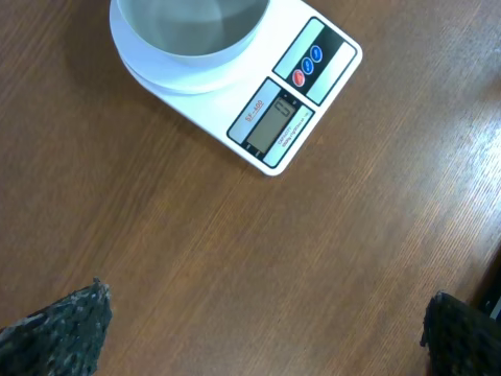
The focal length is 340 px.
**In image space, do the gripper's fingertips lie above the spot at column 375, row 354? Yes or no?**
Yes

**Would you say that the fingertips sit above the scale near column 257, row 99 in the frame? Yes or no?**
No

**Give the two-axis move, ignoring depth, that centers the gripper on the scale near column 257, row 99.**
Left by 1.5 centimeters; up by 0.8 centimeters

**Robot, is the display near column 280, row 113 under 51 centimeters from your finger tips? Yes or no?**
Yes

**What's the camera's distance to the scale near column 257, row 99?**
31.2 centimeters

